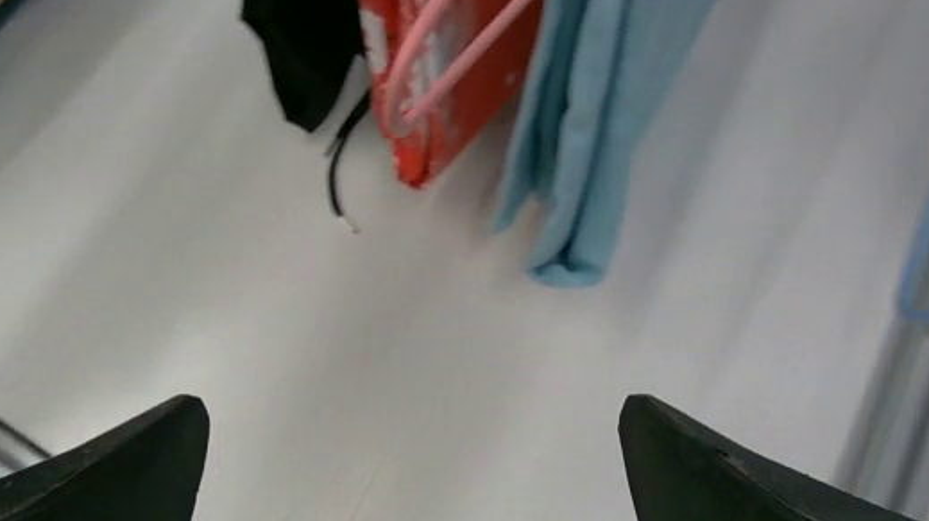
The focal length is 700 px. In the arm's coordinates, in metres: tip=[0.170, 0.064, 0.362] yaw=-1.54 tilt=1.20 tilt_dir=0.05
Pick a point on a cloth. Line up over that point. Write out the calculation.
Cloth: at (630, 0)
Going straight down, the gripper lands at: (442, 511)
Gap right in the picture: about 0.079 m
Gap up in the picture: about 0.176 m
Picture right, in the arm's axes = (cos(yaw), sin(yaw)) = (cos(-1.54), sin(-1.54)) = (0.031, -1.000)
Picture up, in the arm's axes = (-sin(yaw), cos(yaw)) = (1.000, 0.031)
Move = gap right * picture right + gap up * picture up = 0.079 * (0.031, -1.000) + 0.176 * (1.000, 0.031) = (0.178, -0.074) m
New position = tip + move = (0.170, 0.064) + (0.178, -0.074) = (0.348, -0.010) m
Length of the move = sqrt(0.178^2 + (-0.074)^2) = 0.193 m
Lined up to begin with (within 0.02 m)? 0.193 >= 0.02, so no
